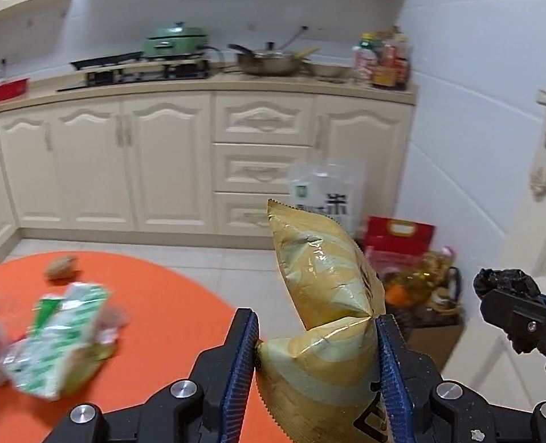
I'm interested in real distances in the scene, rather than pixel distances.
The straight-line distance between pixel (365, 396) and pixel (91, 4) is two hundred forty-three centimetres.
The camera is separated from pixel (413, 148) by one hundred fifty-two centimetres.
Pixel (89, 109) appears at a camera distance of one hundred fifty-five centimetres.
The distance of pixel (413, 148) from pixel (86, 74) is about one hundred seventy-four centimetres.
